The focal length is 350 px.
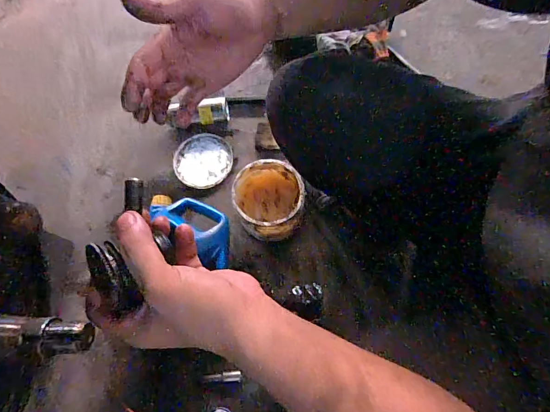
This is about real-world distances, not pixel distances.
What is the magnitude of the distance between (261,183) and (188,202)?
0.579ft

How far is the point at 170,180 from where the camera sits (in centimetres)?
90.1

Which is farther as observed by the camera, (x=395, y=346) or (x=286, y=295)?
(x=286, y=295)

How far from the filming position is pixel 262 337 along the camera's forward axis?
23.7 cm

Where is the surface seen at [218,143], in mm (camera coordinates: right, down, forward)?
(-153, -166, 925)

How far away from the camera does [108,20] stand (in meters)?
1.323

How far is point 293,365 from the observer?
0.783ft

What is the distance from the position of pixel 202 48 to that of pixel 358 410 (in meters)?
0.324

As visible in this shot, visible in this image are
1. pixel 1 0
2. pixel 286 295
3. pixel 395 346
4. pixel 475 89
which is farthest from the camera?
pixel 1 0

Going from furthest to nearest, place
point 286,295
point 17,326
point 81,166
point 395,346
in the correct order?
point 81,166
point 286,295
point 395,346
point 17,326

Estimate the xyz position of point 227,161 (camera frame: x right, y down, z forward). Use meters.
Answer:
(-0.124, -0.113, 0.898)

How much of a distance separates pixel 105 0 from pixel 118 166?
826mm

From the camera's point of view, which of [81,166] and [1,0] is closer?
[81,166]

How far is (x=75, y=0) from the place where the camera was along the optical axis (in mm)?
1253

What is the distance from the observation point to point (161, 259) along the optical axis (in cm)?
23.3

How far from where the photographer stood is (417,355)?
0.644 metres

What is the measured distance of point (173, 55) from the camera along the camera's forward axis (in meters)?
0.320

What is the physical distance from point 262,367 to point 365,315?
1.805 ft

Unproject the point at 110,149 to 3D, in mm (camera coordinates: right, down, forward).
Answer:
(-445, -154, 935)

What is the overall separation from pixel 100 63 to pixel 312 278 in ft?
3.620

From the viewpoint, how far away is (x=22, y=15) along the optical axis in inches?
48.18

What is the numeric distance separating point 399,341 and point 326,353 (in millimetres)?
498

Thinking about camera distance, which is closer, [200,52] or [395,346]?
[200,52]
